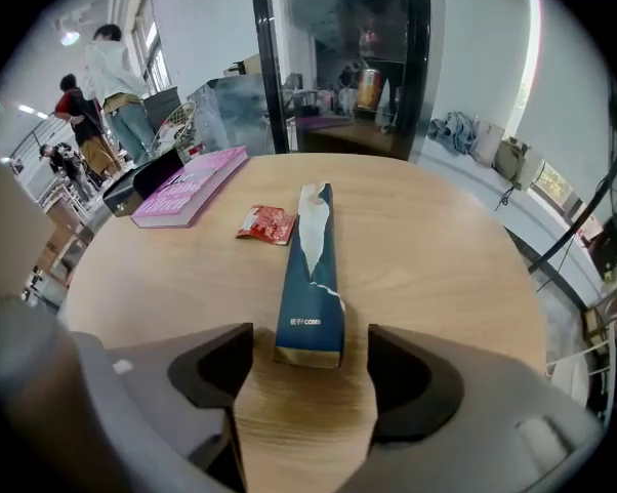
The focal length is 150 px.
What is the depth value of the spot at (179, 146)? 0.767 metres.
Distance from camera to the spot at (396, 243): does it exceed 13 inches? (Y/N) N.
